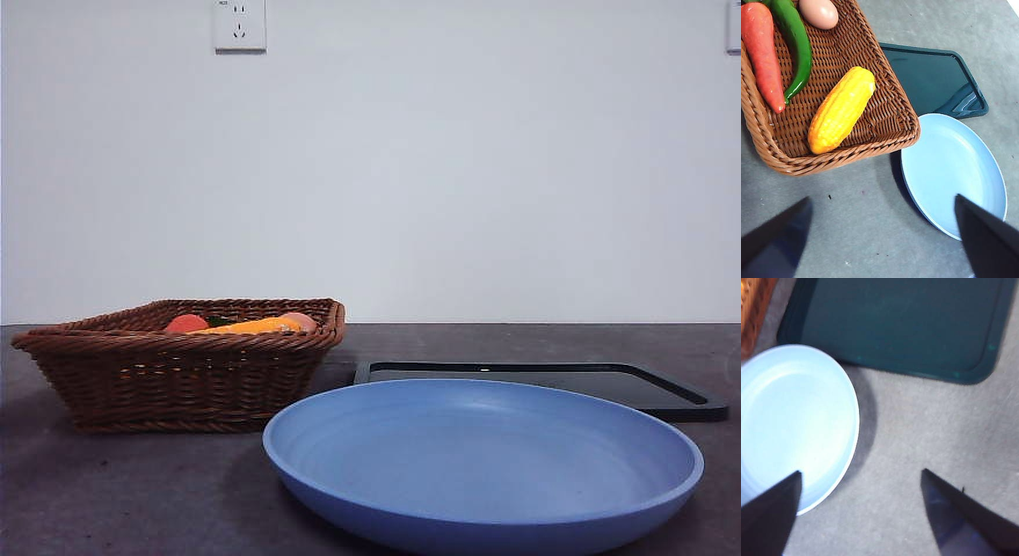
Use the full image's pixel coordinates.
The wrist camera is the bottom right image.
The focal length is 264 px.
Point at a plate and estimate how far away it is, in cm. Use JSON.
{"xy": [783, 424], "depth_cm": 32.5}
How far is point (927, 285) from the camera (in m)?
0.298
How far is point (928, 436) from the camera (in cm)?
26.3
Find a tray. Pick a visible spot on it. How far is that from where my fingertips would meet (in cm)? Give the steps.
Where the fingertips would meet: pixel (863, 477), depth ~ 12.3 cm
Tray: pixel (904, 322), depth ~ 29.7 cm
Forward = object depth - fingertip depth = 29.7 - 12.3 = 17.4 cm
Right of the fingertips ~ 4.7 cm
Down from the fingertips ~ -13.3 cm
Total distance = sqrt(forward**2 + right**2 + down**2) = sqrt(17.4**2 + 4.7**2 + (-13.3)**2) = 22.4 cm
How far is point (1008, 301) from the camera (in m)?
0.263
